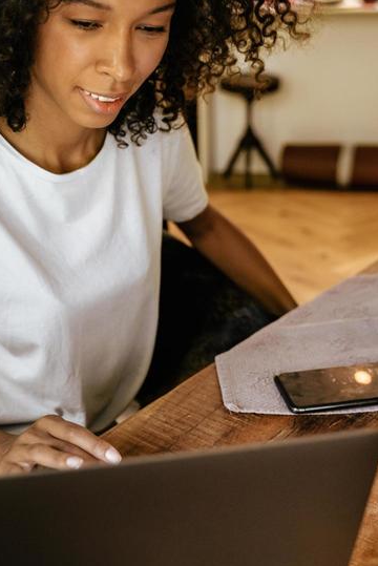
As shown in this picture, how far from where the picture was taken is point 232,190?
5.00 m

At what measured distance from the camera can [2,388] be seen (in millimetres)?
1142

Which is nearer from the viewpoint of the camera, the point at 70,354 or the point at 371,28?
the point at 70,354

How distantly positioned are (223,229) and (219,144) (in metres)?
3.84

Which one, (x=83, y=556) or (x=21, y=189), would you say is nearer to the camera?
(x=83, y=556)

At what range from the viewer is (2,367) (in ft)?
3.70

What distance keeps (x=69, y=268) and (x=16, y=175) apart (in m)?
0.15

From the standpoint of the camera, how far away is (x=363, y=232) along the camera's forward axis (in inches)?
165

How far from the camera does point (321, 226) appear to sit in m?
4.27

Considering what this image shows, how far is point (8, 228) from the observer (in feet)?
3.59

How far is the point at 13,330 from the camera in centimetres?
111

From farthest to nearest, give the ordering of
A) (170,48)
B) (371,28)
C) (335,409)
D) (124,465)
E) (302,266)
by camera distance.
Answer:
(371,28), (302,266), (170,48), (335,409), (124,465)

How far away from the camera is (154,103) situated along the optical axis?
134 centimetres

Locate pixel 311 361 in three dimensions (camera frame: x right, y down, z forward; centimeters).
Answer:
(15, 10, 105)

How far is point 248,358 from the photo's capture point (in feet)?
3.46

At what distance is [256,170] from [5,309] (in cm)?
425

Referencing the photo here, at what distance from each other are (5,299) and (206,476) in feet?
2.05

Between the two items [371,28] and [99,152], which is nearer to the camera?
[99,152]

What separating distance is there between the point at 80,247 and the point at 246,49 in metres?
0.49

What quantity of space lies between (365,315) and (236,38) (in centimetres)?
52

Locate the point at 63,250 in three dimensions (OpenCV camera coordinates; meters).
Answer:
(-0.18, -0.05, 1.15)

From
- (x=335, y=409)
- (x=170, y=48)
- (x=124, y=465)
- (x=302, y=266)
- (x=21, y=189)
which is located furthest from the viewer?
(x=302, y=266)

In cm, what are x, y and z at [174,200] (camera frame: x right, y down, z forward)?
(-2, -14, 143)
